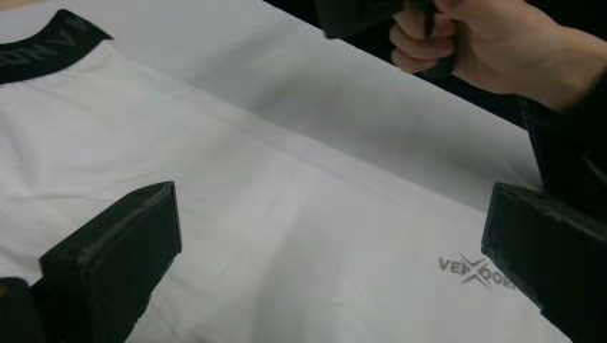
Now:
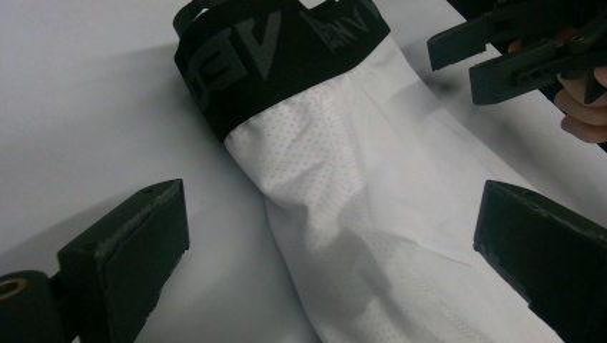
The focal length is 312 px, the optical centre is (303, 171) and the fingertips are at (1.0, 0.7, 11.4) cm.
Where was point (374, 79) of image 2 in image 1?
[80, 81]
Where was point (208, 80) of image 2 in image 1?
out of view
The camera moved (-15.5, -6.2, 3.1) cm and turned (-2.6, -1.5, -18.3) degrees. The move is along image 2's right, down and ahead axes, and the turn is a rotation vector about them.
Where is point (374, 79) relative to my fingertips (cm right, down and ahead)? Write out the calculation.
Match in image 1: (80, 81)
Lens distortion: small
Corrected for the turn = (80, 81) rotated by (2.6, 1.5, 18.3) degrees = (129, 3)
Shift in x = 129 - 374 = -245 px
Pixels from centre = 129 - 303 = -174 px
Depth = (focal length · move right - pixels from centre · move ahead) / shift = (312 · (-15.5) - (-174) · 3.1) / (-245) = (-4836 - (-539.4)) / (-245) = -4296.6 / (-245) = 17.5 cm
Right of the camera = (x - centre x) · depth / focal length = (374 - 303) · 17.5 / 312 = 4.0 cm
Down from the camera = (y - centre y) · depth / focal length = (79 - 171) · 17.5 / 312 = -5.2 cm
Offset = (right, down, depth) - fingertips = (4.0, -5.2, 17.5) - (1.0, 0.7, 11.4) = (3.0, -5.9, 6.1) cm
Between the fingers? no
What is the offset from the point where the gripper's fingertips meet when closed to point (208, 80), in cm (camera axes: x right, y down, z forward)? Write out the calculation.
Match in image 1: out of view, so can't triangulate
Estimated depth ≈ 10.0 cm
Right of the camera = (x - centre x) · depth / focal length = (208 - 303) · 10.0 / 312 = -3.0 cm
Down from the camera = (y - centre y) · depth / focal length = (80 - 171) · 10.0 / 312 = -2.9 cm
Offset = (right, down, depth) - fingertips = (-3.0, -2.9, 10.0) - (1.0, 0.7, 11.4) = (-4.0, -3.6, -1.4) cm
Between the fingers? no
